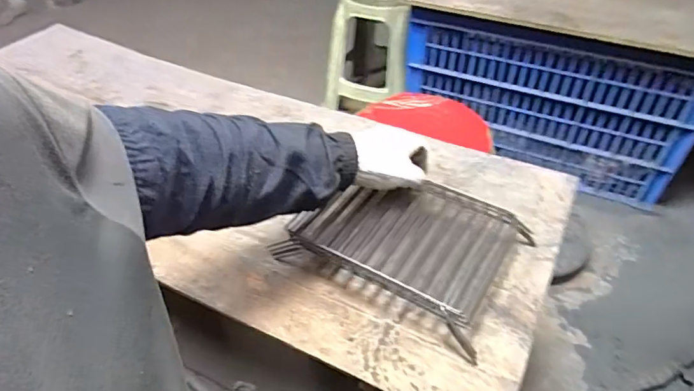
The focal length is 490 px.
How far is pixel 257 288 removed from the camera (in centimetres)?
62.9

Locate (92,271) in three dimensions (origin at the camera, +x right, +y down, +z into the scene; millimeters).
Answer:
(-148, 44, 283)

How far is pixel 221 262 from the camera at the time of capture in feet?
2.17

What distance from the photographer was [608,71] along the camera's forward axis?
1.30 m

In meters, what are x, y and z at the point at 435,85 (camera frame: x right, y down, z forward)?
(0.281, -0.347, 1.540)

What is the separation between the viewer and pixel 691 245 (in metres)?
1.35

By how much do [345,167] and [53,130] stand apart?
337 millimetres

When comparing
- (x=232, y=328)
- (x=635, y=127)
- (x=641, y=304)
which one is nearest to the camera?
(x=232, y=328)

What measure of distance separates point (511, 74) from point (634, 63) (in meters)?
0.31

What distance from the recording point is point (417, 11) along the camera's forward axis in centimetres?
146.9

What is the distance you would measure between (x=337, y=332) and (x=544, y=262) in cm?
30.0

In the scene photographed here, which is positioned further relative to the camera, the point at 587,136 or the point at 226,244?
the point at 587,136

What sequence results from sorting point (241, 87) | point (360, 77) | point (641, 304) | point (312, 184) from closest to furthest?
point (312, 184), point (241, 87), point (641, 304), point (360, 77)

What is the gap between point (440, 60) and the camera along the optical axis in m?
1.50

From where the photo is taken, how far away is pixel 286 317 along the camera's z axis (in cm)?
59.6

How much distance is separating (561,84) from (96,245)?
1.36 m

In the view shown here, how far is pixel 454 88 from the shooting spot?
152.4 cm

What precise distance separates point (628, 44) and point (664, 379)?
0.80 m

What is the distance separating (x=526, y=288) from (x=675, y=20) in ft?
3.62

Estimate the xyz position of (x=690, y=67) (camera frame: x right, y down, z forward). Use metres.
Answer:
(0.847, -0.316, 1.202)

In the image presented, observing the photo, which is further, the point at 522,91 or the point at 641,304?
the point at 522,91

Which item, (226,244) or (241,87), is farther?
(241,87)

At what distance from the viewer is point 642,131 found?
1358 millimetres
